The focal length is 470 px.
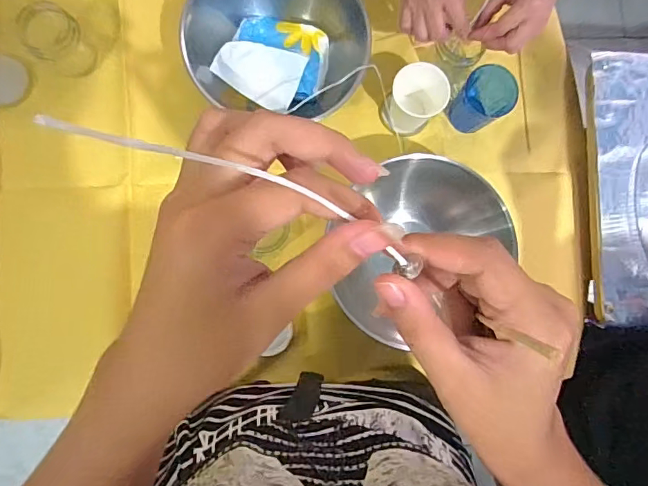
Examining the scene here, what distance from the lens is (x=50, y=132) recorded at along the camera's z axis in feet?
2.231

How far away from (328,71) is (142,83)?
266 millimetres

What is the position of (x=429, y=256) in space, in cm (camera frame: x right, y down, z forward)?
(4.3, 0.6, 19.2)

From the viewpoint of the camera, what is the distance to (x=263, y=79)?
0.653m

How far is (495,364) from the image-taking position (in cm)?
19.2

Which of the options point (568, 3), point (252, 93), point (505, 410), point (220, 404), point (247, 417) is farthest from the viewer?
point (568, 3)

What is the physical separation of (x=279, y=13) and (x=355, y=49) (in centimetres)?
10.8

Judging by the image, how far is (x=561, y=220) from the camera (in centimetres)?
69.7

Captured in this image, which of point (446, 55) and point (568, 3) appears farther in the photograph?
point (568, 3)

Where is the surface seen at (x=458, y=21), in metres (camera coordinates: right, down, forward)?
(0.166, -0.273, 0.579)

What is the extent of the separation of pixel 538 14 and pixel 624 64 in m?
0.201

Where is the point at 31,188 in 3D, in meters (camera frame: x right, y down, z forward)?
(-0.409, -0.076, 0.678)

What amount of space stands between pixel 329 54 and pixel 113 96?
316 mm

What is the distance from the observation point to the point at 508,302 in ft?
0.599

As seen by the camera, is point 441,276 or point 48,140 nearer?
point 441,276

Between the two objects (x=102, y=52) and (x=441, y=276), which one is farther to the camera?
(x=102, y=52)

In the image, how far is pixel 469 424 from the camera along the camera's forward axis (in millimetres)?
210

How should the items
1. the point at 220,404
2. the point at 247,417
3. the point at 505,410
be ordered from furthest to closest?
the point at 220,404, the point at 247,417, the point at 505,410

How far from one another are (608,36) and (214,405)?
1608 mm

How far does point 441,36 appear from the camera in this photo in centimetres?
58.3

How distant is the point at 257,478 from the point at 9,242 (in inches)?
22.21

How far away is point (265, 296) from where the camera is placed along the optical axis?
177 millimetres

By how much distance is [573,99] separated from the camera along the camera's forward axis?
73.6 cm
